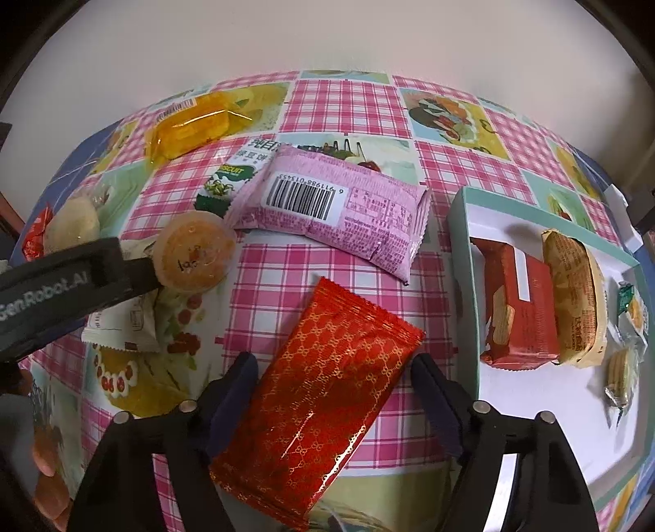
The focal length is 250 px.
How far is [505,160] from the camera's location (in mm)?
194

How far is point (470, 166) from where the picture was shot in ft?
0.605

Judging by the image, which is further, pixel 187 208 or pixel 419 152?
pixel 419 152

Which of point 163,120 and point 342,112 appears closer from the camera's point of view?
point 163,120

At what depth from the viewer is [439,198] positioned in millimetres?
166

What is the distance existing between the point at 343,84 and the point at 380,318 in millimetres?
285

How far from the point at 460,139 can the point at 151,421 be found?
0.309 m

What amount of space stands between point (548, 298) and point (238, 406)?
0.543 feet

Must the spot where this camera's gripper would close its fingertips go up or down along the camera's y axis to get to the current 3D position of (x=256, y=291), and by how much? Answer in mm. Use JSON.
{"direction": "up", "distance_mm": 35}

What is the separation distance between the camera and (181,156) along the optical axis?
0.632 feet

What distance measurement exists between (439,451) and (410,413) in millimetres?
29

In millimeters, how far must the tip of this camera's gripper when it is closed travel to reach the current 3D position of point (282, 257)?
64

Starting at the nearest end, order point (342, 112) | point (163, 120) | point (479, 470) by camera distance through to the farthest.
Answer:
point (479, 470), point (163, 120), point (342, 112)

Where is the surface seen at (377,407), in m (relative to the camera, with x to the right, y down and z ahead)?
(0.020, 0.054, 0.104)

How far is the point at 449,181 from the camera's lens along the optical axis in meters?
0.174

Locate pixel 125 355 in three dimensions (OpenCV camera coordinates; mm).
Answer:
(-133, 43, 117)

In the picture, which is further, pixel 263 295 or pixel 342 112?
pixel 342 112

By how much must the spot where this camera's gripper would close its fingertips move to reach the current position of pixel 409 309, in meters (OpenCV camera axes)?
(0.041, -0.025, 0.003)

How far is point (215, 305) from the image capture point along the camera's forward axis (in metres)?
0.133

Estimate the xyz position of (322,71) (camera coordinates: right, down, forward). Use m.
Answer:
(-0.013, -0.294, 0.247)

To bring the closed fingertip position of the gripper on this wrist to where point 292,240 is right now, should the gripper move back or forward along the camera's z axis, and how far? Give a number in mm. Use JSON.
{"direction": "forward", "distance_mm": 21}

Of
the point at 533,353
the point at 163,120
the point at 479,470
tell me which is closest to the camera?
the point at 479,470

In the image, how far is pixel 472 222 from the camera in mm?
149

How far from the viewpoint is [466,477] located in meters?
0.043

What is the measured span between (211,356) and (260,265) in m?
0.059

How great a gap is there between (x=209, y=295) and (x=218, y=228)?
0.130ft

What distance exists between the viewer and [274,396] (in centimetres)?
10.3
